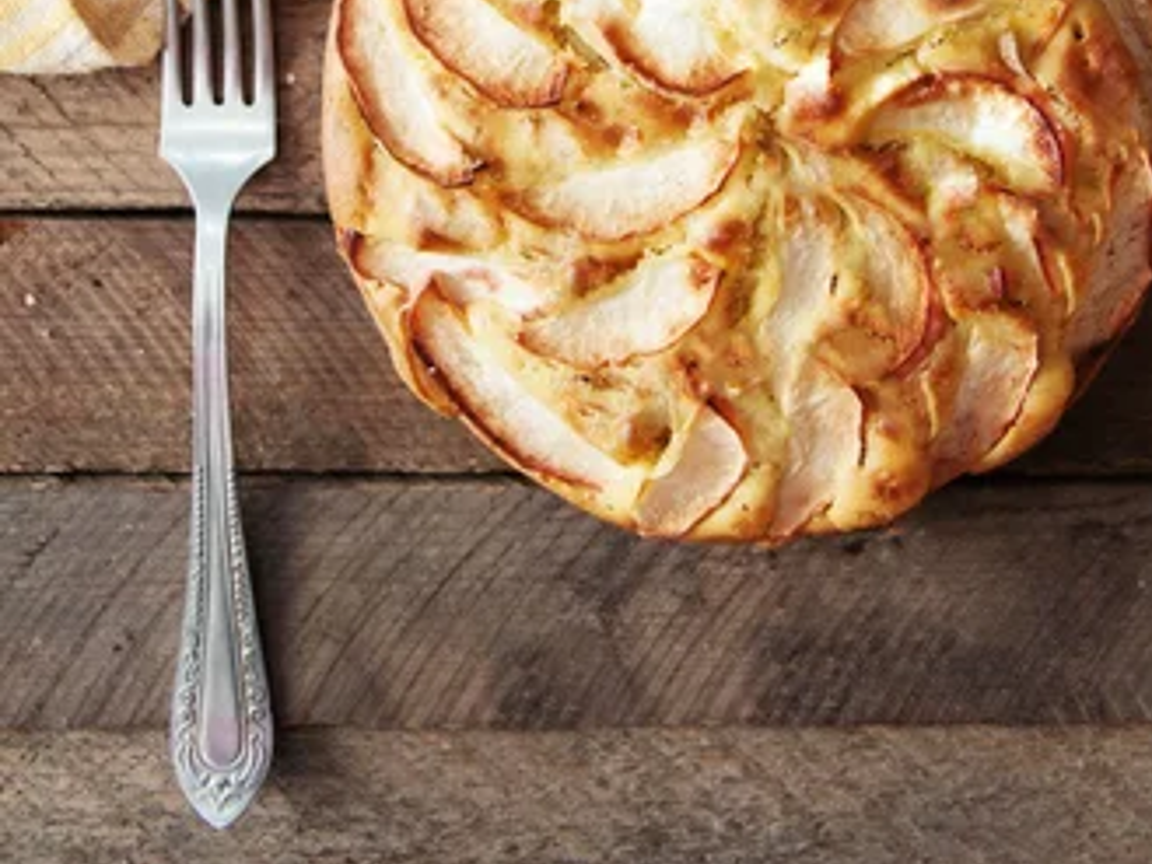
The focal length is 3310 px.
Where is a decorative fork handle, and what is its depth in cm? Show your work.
Location: (218, 578)
Opposite edges: (211, 215), (225, 823)
Size in pixels = √((225 - 211)² + (823 - 215)²) = 608 px
Actual size ≈ 13.0 cm
Distance = focal length · actual size / size in pixels = 3310 · 13.0 / 608 = 70.8 cm
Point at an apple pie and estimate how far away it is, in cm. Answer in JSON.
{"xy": [754, 106], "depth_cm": 64.1}
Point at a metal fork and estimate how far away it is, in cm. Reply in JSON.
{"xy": [218, 547], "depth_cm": 70.6}
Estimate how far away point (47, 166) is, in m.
0.716
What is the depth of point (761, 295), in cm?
64.6
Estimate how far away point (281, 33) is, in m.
0.715
